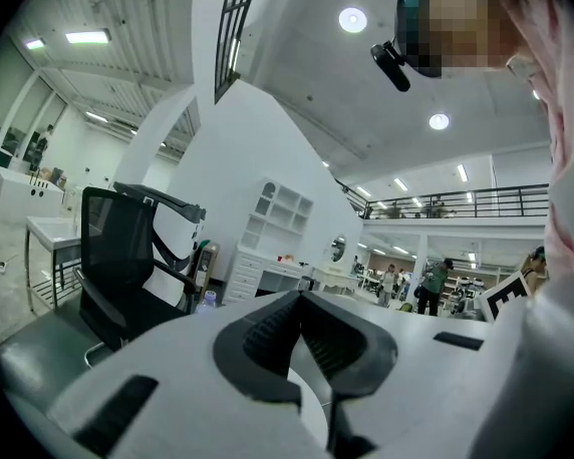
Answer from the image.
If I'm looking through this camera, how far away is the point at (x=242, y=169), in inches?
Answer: 89.8 in
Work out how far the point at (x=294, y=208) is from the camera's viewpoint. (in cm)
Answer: 248.2 cm
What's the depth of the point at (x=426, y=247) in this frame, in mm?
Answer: 3110 mm
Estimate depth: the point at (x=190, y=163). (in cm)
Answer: 198.9 cm
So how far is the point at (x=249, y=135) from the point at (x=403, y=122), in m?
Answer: 5.183 m
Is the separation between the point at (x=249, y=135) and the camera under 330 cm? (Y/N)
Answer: Y
